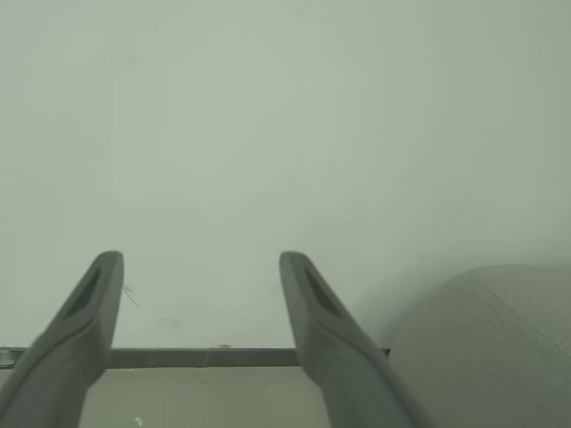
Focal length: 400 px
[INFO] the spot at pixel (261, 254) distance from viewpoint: 68 centimetres
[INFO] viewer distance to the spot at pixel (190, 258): 64 centimetres
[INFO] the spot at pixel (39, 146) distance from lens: 47 centimetres
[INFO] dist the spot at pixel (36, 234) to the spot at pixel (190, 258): 24 centimetres
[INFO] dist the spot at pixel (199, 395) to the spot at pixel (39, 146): 48 centimetres
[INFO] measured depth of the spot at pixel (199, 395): 67 centimetres
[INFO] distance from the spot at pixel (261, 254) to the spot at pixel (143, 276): 20 centimetres
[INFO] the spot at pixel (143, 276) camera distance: 64 centimetres
